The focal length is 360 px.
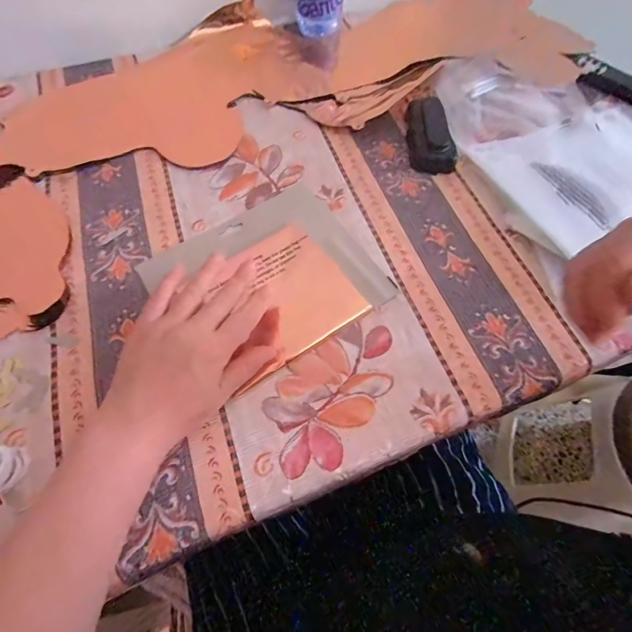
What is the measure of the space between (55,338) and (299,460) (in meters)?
0.238

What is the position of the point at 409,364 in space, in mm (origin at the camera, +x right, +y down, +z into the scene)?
(82, 42, 315)

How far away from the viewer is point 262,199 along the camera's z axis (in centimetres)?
39.0

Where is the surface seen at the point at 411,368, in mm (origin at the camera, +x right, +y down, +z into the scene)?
(84, 46, 313)

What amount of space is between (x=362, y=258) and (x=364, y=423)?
15.9 centimetres

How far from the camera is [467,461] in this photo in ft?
1.582

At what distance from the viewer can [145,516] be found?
10.14 inches

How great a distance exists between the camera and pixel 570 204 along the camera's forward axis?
0.376 m

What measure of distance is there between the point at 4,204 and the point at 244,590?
50.0 cm

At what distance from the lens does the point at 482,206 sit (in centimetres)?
39.1

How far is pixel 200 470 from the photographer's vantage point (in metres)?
0.273

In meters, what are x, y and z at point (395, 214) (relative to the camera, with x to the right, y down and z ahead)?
(0.085, -0.109, 0.384)

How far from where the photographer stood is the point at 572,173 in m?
0.400

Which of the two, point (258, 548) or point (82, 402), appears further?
point (258, 548)

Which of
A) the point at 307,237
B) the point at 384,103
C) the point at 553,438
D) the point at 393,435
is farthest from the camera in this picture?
the point at 553,438

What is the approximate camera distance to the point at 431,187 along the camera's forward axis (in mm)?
399

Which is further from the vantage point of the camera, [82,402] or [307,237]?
[307,237]

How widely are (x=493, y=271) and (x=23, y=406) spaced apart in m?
0.433

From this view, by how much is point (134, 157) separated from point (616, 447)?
0.813m

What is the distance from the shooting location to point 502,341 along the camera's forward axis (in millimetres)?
324

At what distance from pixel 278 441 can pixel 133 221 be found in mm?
267

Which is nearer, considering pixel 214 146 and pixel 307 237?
pixel 307 237

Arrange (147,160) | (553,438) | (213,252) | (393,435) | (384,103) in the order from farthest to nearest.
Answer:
(553,438)
(384,103)
(147,160)
(213,252)
(393,435)
